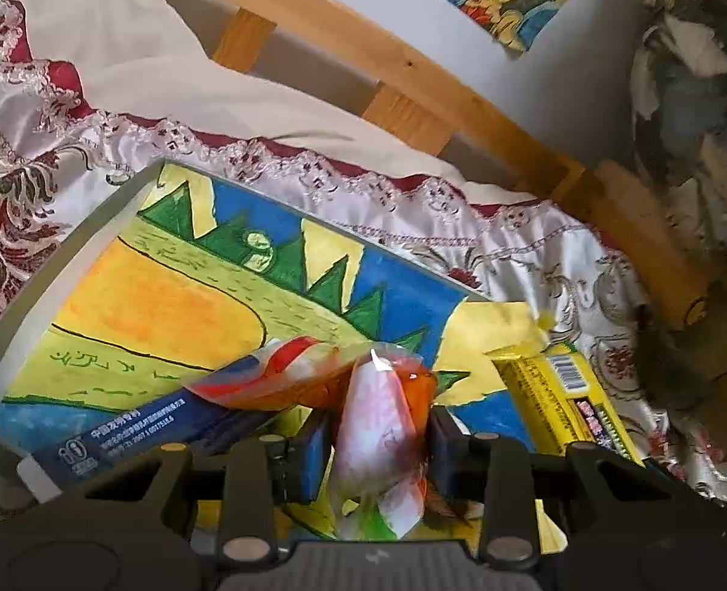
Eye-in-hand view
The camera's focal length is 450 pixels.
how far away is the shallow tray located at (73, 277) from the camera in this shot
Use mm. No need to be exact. Around 206 mm.
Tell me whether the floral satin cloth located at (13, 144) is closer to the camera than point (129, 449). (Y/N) N.
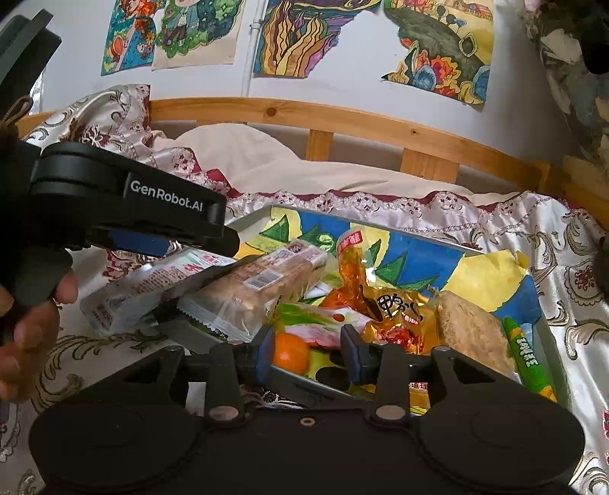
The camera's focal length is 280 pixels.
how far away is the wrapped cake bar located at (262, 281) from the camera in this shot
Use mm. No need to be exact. Around 188 mm.
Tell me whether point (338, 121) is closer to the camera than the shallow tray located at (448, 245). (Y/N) N.
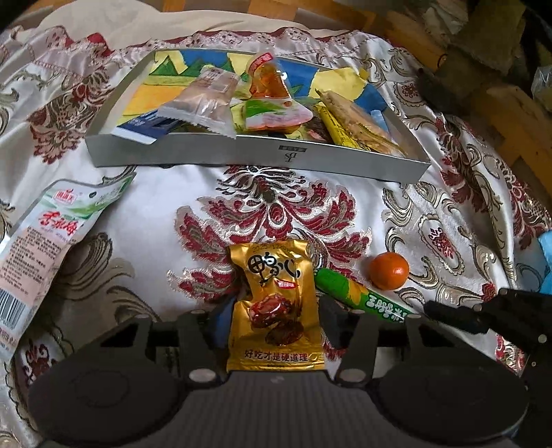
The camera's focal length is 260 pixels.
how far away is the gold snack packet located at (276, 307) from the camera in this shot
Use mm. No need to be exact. Around 140 mm.
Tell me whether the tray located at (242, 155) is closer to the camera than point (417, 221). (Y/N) Y.
